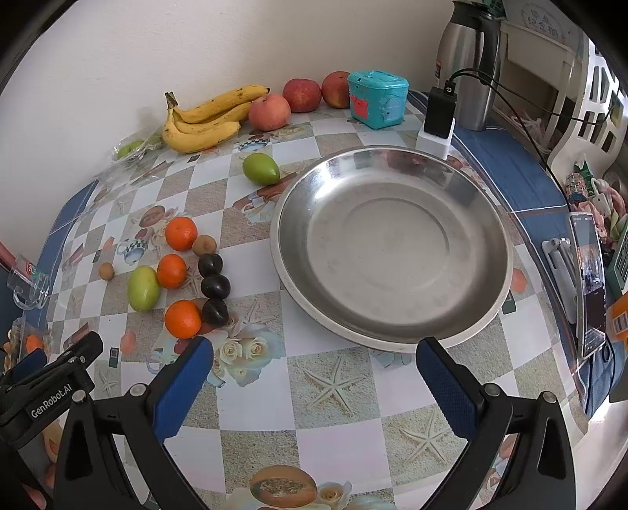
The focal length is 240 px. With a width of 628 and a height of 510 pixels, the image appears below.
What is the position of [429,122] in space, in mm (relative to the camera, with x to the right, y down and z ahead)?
(162, -204, 260)

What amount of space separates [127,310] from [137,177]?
1.057ft

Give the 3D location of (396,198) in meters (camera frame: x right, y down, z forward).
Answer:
(0.097, -0.083, 0.259)

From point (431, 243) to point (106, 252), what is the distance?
46.9 centimetres

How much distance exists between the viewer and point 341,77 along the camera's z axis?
34.5 cm

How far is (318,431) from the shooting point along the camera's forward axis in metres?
0.157

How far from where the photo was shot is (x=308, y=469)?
0.141m

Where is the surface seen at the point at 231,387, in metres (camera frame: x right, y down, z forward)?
(-0.070, 0.101, 0.182)

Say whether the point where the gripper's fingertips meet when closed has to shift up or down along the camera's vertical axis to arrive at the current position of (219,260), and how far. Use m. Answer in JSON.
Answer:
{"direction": "up", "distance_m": 0.046}

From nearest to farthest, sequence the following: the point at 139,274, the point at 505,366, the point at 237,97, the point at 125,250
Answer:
the point at 505,366 → the point at 139,274 → the point at 125,250 → the point at 237,97

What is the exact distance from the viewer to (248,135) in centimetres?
37.5

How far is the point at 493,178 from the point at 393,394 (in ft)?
1.072

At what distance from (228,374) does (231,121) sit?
418mm

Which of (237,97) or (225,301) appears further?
(237,97)

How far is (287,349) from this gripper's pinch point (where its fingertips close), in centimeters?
7.5

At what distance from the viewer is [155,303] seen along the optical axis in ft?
0.723

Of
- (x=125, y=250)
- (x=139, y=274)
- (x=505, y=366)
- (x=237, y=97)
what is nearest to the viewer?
(x=505, y=366)

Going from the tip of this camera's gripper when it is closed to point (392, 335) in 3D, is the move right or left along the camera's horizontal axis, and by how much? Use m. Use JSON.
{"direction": "right", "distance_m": 0.061}

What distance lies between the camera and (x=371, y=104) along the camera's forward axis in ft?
0.974

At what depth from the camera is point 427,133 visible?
0.912ft

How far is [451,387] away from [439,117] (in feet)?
1.066

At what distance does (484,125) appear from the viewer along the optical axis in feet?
1.057

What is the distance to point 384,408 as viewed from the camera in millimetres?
160

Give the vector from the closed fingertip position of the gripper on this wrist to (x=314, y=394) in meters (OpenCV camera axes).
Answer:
(0.000, 0.062, 0.044)

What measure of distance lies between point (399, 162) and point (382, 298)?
173 mm

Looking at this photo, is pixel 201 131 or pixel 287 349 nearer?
pixel 287 349

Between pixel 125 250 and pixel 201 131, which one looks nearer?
pixel 125 250
